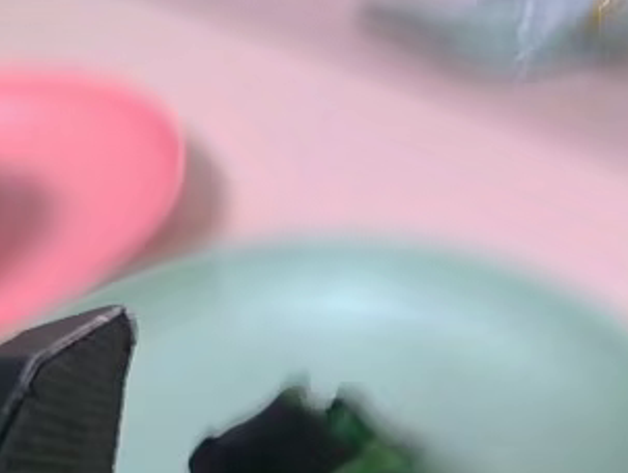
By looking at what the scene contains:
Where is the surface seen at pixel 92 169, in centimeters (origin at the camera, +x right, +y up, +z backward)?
(-8.6, 2.6, -32.1)

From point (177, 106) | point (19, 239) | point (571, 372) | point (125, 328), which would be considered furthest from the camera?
point (177, 106)

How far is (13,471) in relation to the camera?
0.216 ft

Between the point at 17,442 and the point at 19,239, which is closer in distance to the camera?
the point at 17,442

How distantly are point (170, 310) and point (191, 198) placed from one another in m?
0.081

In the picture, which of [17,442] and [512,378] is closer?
[17,442]

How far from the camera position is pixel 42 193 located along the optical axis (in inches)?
12.28

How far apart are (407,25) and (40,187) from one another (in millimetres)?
219

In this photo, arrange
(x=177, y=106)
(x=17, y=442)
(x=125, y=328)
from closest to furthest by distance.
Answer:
(x=17, y=442) → (x=125, y=328) → (x=177, y=106)

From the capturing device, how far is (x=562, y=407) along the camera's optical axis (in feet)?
0.670

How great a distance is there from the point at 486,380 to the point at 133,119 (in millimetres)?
189

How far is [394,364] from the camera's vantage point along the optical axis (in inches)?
8.88

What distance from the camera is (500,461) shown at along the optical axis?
0.195 metres

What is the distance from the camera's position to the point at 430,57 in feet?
1.392

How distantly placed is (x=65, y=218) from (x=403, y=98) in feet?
0.551

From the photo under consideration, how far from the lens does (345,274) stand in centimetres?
24.7

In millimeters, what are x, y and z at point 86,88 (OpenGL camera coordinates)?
(-96, 62, -350)

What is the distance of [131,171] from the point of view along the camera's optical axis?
314 millimetres

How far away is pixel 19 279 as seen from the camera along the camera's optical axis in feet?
0.886

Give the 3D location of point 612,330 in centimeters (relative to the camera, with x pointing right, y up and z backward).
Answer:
(7.7, -2.4, -20.8)

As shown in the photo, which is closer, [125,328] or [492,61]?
[125,328]

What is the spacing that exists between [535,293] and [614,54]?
0.790 ft
